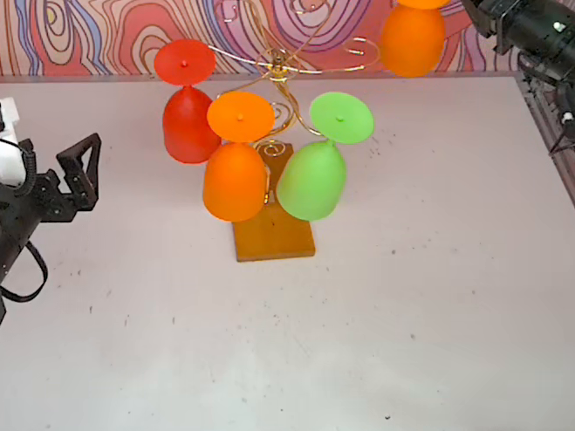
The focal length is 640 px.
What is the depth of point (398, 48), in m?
0.804
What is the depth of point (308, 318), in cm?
92.8
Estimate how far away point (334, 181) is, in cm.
80.1
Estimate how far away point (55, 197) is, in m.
0.645
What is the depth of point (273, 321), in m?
0.922
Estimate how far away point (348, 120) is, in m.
0.735
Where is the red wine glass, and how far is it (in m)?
(189, 63), 0.786 m
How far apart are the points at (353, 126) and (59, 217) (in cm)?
34.0
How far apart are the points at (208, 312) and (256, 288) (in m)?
0.086
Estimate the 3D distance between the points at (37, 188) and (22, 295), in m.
0.105
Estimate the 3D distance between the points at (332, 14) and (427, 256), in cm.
46.7
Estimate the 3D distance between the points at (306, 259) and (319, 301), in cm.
7.1
